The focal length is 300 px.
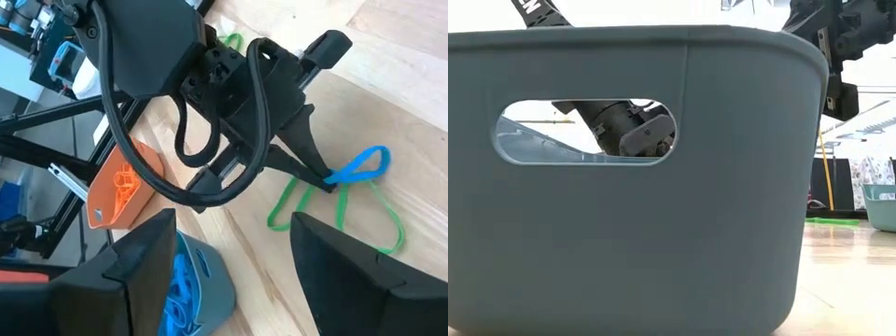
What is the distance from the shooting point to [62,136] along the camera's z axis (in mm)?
3593

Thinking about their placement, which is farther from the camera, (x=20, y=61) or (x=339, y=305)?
(x=20, y=61)

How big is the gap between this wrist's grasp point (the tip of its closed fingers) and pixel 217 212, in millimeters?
264

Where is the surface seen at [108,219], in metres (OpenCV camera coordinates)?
(-0.201, 0.089, 0.514)

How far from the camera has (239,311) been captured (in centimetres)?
30.4

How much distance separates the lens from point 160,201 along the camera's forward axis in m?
0.467

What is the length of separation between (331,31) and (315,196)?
14.1 cm

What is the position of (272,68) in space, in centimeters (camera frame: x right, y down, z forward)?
(2.9, -6.1, 18.9)

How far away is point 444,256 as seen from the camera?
208 mm

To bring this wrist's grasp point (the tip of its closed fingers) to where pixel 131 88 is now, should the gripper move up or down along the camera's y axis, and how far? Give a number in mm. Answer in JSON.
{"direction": "up", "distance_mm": 64}

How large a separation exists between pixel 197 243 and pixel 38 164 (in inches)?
17.76

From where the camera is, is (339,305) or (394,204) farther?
(394,204)

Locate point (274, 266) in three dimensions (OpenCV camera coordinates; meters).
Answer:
(0.048, 0.095, 0.294)

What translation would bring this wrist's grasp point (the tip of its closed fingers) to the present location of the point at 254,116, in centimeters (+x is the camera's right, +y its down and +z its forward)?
(1.5, -5.2, 8.6)

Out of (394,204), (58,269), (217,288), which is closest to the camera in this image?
(394,204)

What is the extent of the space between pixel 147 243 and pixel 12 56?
221.81 inches

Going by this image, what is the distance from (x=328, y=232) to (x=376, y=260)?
0.060 feet

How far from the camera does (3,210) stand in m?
3.322

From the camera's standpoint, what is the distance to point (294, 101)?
197 millimetres

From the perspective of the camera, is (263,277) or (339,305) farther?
(263,277)

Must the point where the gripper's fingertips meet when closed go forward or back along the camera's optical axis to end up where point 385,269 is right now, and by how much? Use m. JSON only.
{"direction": "back", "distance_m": 0.042}

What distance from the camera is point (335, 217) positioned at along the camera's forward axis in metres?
0.267

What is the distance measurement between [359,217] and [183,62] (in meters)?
0.187

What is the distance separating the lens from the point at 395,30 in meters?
0.285

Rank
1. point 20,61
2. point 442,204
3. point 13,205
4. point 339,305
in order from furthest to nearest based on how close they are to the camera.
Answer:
1. point 20,61
2. point 13,205
3. point 442,204
4. point 339,305

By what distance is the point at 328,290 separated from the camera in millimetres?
80

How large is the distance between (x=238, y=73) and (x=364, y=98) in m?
0.146
